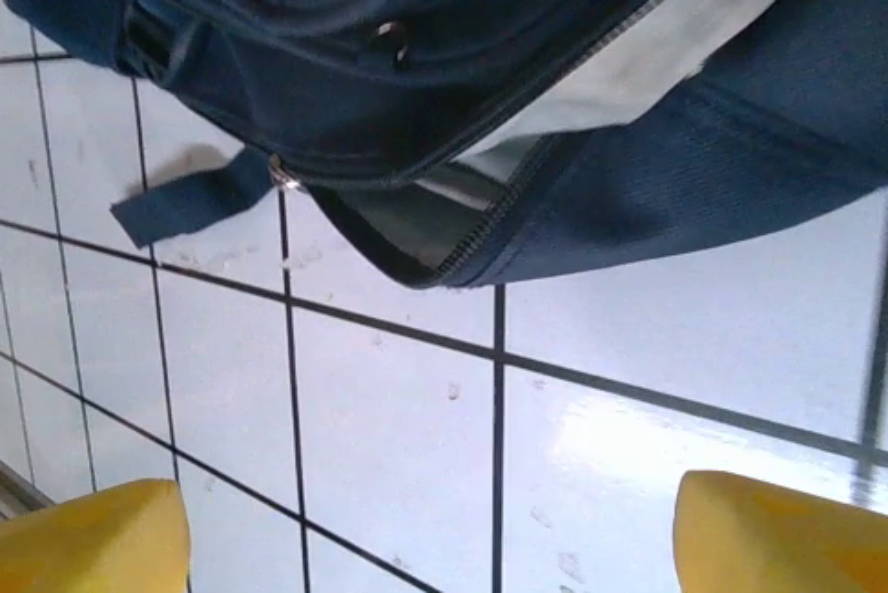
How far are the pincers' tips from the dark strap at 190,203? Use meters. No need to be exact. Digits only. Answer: 0.23
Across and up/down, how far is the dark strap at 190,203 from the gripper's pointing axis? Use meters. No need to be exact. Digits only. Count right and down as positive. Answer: -0.09, 0.04
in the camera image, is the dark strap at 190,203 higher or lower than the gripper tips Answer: higher
